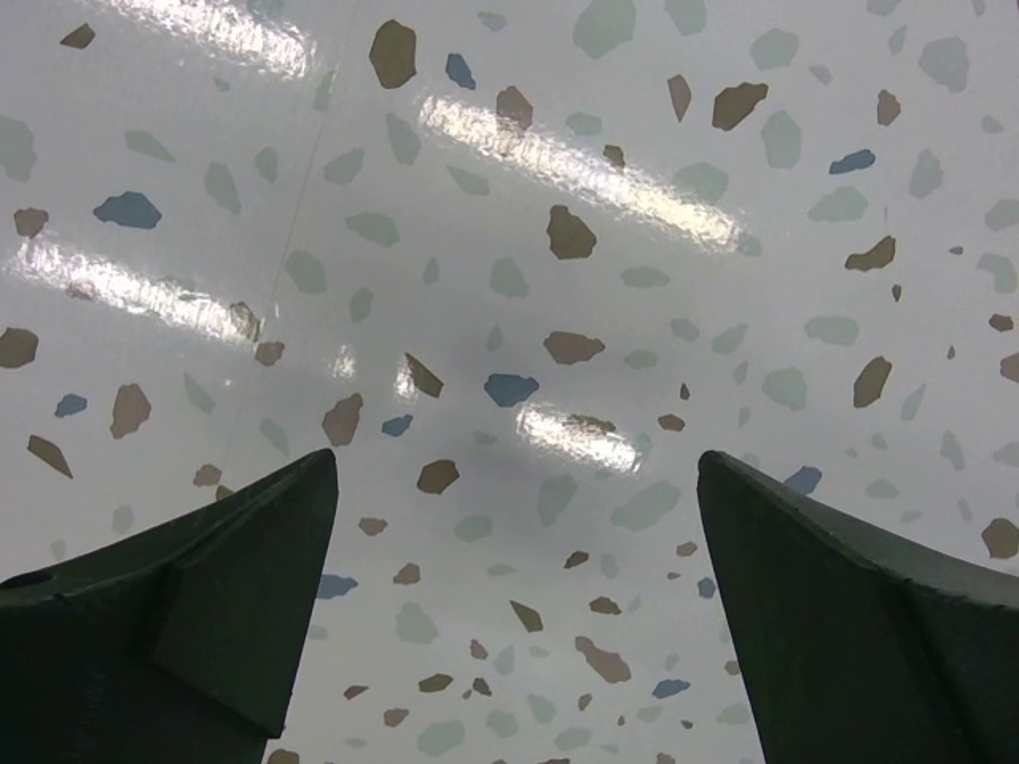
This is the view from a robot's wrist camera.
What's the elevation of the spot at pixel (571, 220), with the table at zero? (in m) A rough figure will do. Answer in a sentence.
It's 0.00 m up.
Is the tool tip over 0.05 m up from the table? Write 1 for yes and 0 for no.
1.
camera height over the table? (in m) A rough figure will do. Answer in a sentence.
The camera is at 0.21 m.
